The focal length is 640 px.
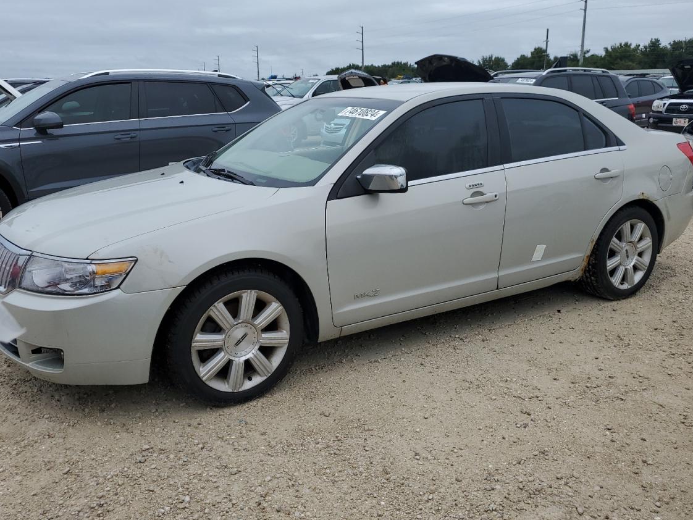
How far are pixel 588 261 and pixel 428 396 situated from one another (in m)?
1.85

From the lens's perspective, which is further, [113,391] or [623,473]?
[113,391]

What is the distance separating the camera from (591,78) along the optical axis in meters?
12.5

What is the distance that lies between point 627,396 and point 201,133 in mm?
5224

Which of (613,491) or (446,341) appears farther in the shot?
(446,341)

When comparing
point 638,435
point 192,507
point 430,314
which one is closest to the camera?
point 192,507

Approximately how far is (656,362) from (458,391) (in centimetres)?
130

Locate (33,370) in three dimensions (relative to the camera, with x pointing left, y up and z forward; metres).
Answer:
(1.50, -0.53, 3.06)

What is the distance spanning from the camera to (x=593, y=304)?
475 centimetres

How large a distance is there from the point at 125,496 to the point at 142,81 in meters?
5.26

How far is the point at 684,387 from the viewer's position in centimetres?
360

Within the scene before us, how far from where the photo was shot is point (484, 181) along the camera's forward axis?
3.91 meters

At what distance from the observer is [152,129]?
268 inches

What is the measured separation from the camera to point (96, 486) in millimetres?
2717

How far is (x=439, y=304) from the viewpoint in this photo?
12.9 feet

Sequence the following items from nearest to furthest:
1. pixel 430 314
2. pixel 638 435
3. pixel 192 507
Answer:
1. pixel 192 507
2. pixel 638 435
3. pixel 430 314

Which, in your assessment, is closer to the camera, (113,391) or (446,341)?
(113,391)

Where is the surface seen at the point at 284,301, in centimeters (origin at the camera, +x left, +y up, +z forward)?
(32, -21, 331)

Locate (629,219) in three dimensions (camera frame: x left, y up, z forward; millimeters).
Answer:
(-2034, 292, 4634)

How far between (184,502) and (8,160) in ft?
15.9

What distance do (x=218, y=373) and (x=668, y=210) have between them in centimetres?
358

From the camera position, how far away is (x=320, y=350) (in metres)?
4.06

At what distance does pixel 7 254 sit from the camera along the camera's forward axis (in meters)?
3.17
